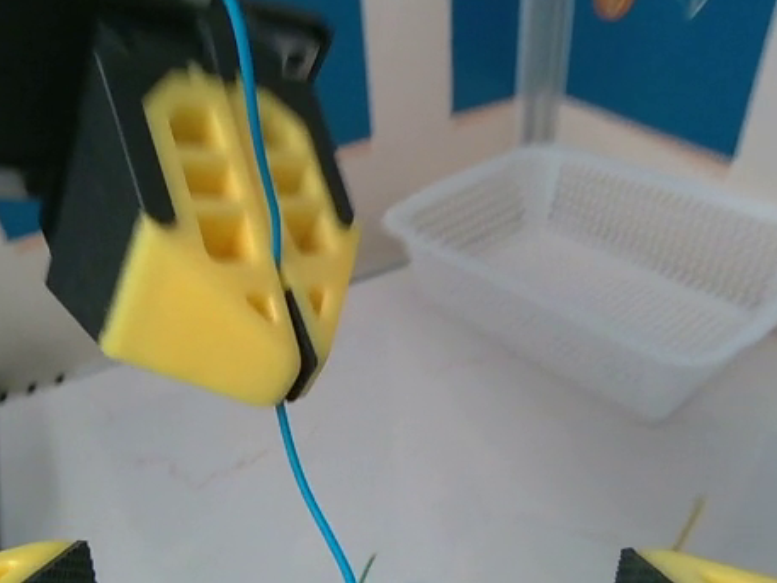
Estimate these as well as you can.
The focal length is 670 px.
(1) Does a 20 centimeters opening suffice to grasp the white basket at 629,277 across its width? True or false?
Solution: false
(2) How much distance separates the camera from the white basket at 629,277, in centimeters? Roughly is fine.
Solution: 71 centimeters
